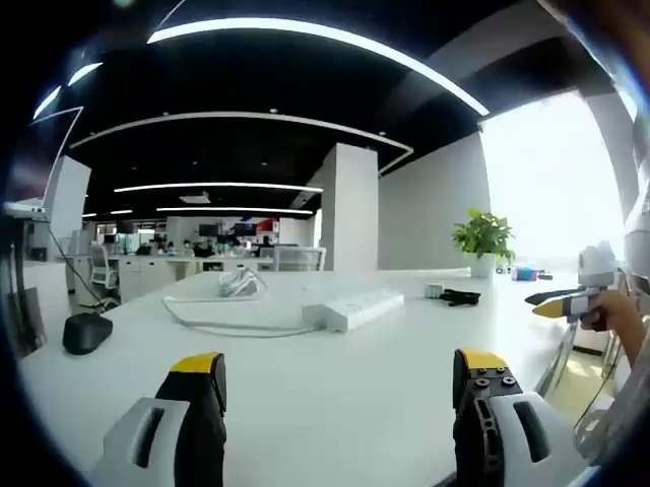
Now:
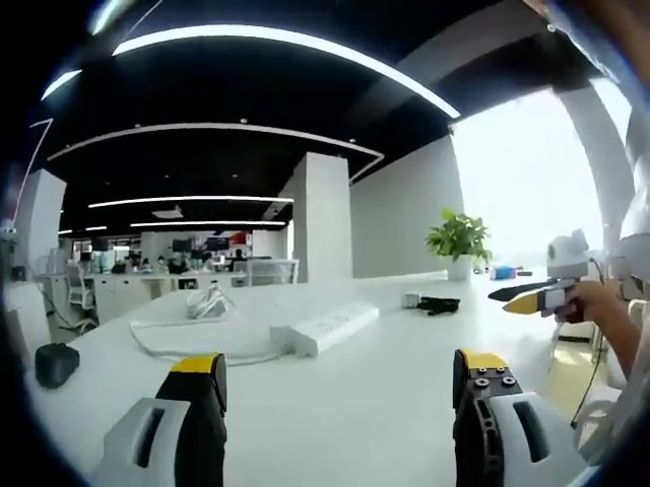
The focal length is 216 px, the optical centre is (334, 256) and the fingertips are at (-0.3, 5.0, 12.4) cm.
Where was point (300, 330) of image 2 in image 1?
[332, 307]
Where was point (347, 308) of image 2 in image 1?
[374, 293]
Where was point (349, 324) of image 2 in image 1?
[376, 307]
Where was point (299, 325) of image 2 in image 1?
[331, 304]
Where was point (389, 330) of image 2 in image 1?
[412, 317]
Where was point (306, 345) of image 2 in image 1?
[336, 322]
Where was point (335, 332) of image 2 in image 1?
[363, 312]
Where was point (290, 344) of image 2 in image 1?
[321, 321]
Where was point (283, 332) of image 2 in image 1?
[316, 309]
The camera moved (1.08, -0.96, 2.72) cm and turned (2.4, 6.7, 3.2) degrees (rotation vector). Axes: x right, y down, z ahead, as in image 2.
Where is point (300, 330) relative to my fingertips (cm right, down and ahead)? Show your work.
In image 1: (332, 307)
Lens distortion: too large to triangulate
Depth by eye ≈ 27.0 cm
Right of the camera ≈ -4.6 cm
Down from the camera ≈ 9.8 cm
Offset = (right, down, depth) - fingertips = (-4.6, 9.8, 27.0) - (-0.3, 5.0, 12.4) = (-4.3, 4.8, 14.6) cm
Between the fingers? no
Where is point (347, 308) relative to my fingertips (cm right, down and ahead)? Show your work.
In image 1: (374, 293)
Lens distortion: small
Corrected for the turn = (374, 293) rotated by (-2.4, -6.7, -3.2) degrees = (351, 300)
Parallax in y = 300 - 308 = -8 px, too small to triangulate
Depth by eye ≈ 38.1 cm
Right of the camera ≈ 2.3 cm
Down from the camera ≈ 9.6 cm
Offset = (right, down, depth) - fingertips = (2.3, 9.6, 38.1) - (-0.3, 5.0, 12.4) = (2.6, 4.6, 25.7) cm
Between the fingers? no
